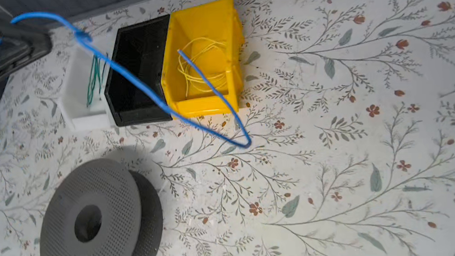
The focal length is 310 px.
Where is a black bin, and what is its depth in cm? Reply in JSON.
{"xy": [140, 42], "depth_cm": 63.0}
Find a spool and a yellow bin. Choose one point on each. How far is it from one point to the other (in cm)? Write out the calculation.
Spool: pixel (100, 235), depth ≈ 46.3 cm
Yellow bin: pixel (203, 33), depth ≈ 58.2 cm
Difference in the image plane ≈ 35.9 cm
Depth difference = 58.2 - 46.3 = 11.9 cm
Distance = sqrt(difference in the image plane^2 + depth difference^2) = sqrt(35.9^2 + 11.9^2) = 37.8 cm
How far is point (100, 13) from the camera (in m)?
0.806
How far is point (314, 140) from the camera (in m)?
0.445
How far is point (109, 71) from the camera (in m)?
0.577
